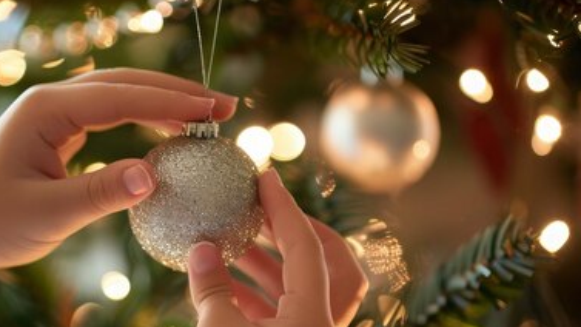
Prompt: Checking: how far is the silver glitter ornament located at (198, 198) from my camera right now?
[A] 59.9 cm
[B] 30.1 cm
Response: A

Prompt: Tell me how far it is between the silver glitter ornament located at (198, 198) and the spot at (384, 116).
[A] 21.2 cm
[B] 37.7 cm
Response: A

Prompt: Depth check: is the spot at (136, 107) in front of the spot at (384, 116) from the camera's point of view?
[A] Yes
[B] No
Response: A

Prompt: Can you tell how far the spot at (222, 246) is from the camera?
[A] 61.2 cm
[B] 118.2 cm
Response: A

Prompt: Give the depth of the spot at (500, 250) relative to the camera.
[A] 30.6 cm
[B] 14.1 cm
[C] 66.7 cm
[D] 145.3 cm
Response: C

